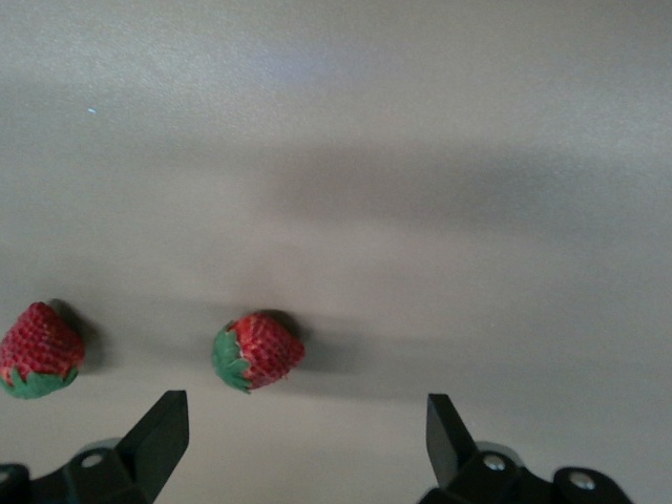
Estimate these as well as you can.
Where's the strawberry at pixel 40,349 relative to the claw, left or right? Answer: I'd say left.
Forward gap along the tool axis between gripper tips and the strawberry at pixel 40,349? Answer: Roughly 6mm.
